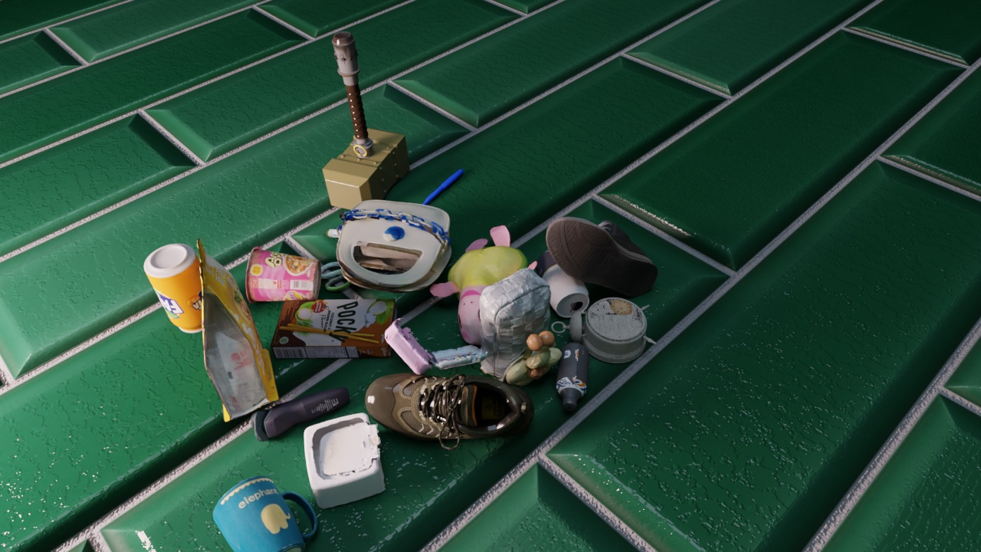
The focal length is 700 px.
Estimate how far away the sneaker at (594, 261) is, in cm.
116.2
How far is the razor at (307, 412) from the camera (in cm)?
102.8
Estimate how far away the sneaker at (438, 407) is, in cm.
94.7
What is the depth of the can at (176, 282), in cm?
114.6
